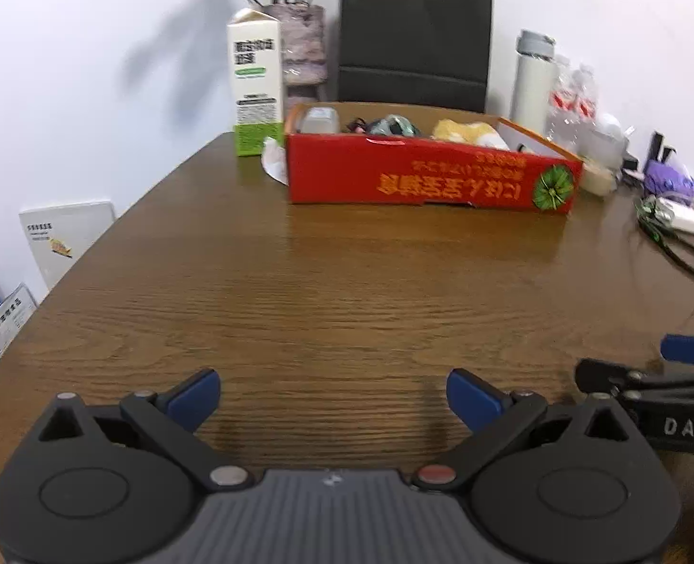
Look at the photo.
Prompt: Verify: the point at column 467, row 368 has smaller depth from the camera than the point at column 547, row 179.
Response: Yes

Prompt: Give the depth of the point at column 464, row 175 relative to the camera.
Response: Approx. 32.3 centimeters

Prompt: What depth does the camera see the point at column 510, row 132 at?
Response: Approx. 46.7 centimeters

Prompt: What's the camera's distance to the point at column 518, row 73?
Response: Approx. 46.0 centimeters

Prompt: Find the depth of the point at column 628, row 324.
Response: Approx. 20.8 centimeters

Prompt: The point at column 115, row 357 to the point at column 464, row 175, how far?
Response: Approx. 32.6 centimeters

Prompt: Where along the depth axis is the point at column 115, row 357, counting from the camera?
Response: Approx. 17.3 centimeters

